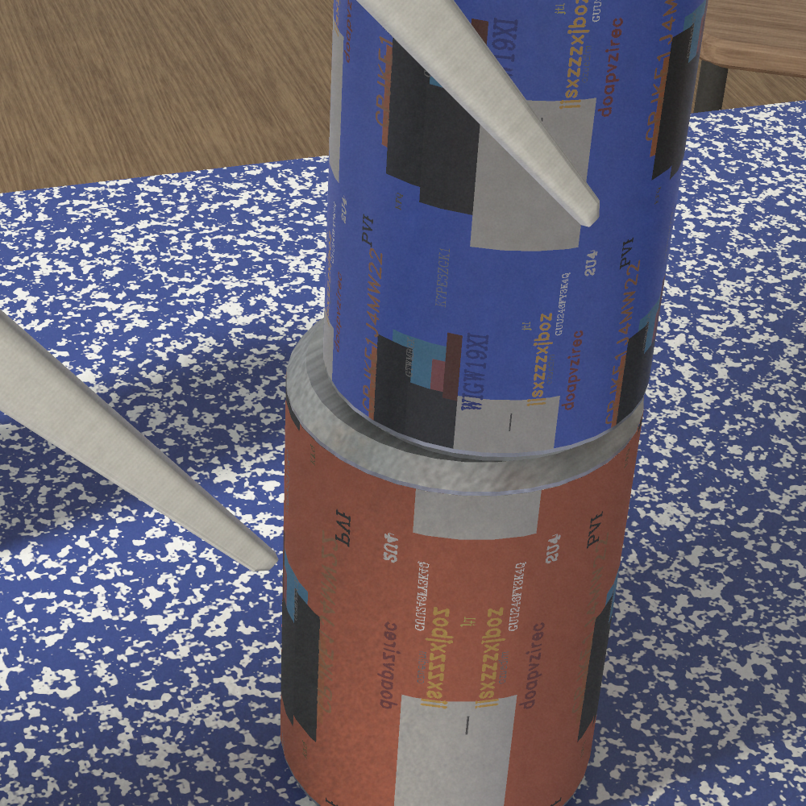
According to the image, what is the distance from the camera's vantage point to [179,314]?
0.591 meters

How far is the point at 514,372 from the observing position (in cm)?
33.8

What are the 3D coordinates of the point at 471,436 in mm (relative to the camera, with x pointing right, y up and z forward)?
(13, -6, 347)

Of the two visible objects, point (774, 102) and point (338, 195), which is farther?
point (774, 102)

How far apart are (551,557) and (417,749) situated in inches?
2.25

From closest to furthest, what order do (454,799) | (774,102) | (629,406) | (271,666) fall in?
(629,406)
(454,799)
(271,666)
(774,102)

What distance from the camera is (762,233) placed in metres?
0.652

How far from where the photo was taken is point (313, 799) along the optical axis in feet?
1.387

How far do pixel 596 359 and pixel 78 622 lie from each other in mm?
187

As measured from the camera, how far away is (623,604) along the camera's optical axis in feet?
1.605

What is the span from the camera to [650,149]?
32.2cm

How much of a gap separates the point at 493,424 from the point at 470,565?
3.4 cm

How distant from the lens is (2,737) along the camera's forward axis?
1.443 ft

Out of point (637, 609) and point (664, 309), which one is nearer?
point (637, 609)

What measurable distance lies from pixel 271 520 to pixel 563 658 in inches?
5.53

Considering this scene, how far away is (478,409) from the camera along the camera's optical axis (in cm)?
34.3

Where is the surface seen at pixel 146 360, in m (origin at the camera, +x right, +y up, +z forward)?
(-0.079, 0.013, 0.569)

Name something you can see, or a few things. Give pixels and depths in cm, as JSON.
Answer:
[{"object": "can", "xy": [441, 608], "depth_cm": 37.1}]
